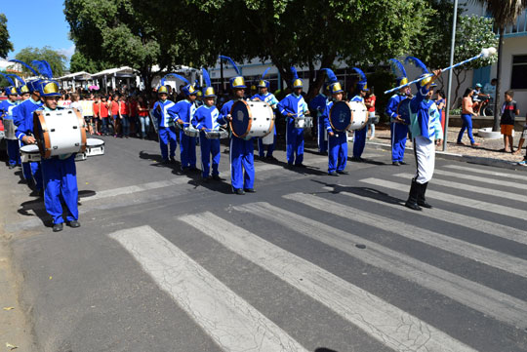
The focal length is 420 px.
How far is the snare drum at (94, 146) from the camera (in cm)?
630.9
